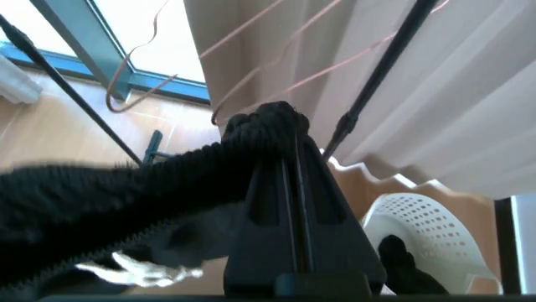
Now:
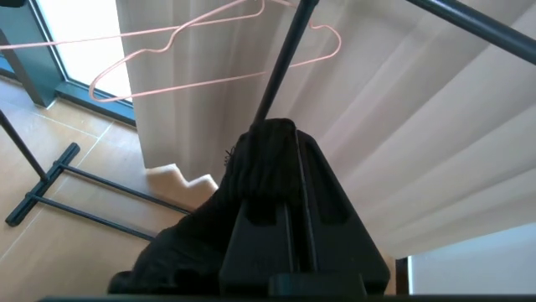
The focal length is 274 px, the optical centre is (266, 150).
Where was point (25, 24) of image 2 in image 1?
[90, 25]
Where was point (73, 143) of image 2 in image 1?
[155, 131]
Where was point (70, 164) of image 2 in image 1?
[159, 150]
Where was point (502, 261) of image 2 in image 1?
out of view
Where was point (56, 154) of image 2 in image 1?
[145, 144]
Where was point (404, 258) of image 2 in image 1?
[506, 198]
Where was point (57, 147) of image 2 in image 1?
[143, 137]
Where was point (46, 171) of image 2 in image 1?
[142, 159]
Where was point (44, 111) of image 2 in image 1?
[124, 105]
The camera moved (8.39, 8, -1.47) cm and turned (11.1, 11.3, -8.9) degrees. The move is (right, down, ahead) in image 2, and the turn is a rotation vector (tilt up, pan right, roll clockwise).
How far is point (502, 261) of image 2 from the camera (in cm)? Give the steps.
Match in image 1: out of view, so can't triangulate
Estimated depth ≈ 96.6 cm
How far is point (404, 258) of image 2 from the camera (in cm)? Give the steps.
Match in image 1: (506, 198)
Lens distortion: small
Corrected for the turn = (506, 198) rotated by (-11.1, -11.3, 8.9) degrees = (422, 275)
Disparity in x = 422 − 404 = 18 px
Pixels from centre = 422 − 266 = 156 px
Depth = (focal length × move right − pixels from centre × move ahead) / disparity = (274 × 8.39 − 156 × (-1.47)) / 18 = (2298.86 − (-229.32)) / 18 = 2528.18 / 18 = 140.5 cm
